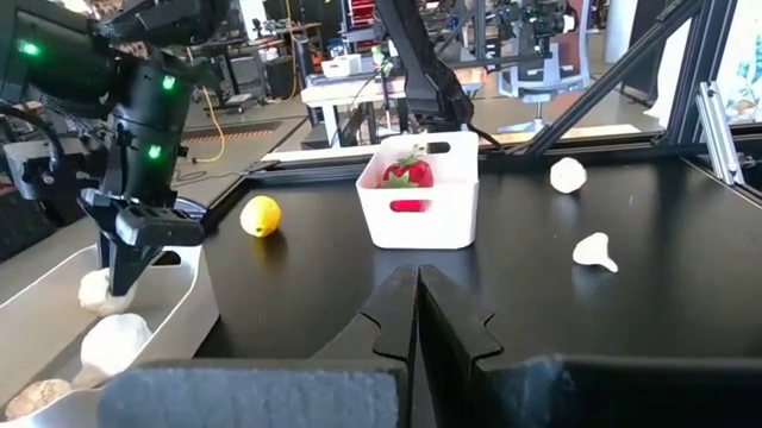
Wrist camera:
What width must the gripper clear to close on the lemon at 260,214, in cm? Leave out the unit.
5.1
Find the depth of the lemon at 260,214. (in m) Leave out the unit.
0.512
